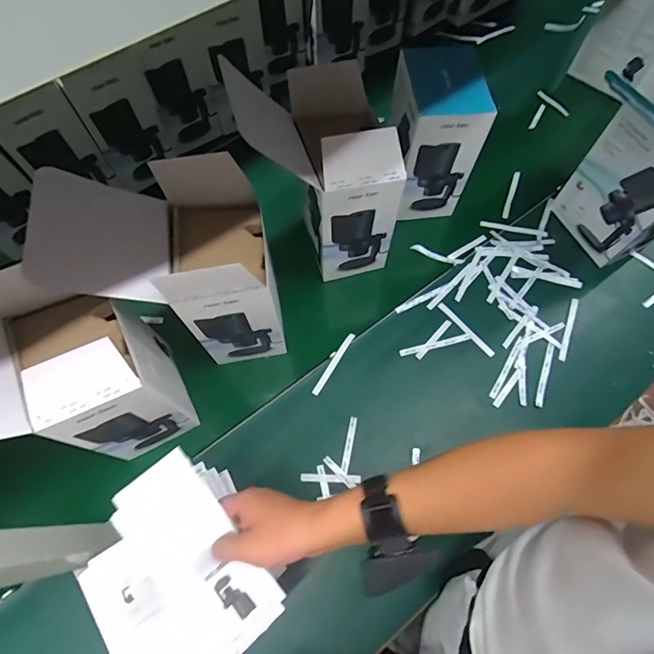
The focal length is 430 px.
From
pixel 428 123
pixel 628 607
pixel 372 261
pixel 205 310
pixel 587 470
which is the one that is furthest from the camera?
pixel 372 261

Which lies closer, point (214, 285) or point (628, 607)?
point (628, 607)

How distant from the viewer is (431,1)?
3.053 feet

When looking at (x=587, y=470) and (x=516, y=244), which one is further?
(x=516, y=244)

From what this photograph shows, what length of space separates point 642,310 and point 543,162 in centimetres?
52.1

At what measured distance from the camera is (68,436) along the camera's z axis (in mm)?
489

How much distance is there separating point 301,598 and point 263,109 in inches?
24.26

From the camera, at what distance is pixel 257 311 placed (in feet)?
1.83

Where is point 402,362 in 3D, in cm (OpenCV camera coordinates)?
(12.1, 5.7, 68.8)

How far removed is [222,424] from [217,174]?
451 millimetres

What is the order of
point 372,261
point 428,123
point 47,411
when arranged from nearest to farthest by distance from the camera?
point 47,411 < point 428,123 < point 372,261

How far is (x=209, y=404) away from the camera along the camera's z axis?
76.9cm

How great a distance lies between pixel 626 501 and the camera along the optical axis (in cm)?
33.3

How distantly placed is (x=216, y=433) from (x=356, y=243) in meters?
0.42

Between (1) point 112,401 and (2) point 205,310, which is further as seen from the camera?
(2) point 205,310

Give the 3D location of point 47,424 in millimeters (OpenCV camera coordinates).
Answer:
(-283, 98, 439)

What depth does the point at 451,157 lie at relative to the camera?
661 mm

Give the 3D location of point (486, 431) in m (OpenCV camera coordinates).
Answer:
(0.241, 0.157, 0.641)

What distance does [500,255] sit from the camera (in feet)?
2.46

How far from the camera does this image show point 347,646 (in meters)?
0.53

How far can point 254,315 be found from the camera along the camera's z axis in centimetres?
56.6

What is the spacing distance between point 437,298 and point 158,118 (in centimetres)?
58.2

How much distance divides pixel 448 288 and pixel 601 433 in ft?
1.36
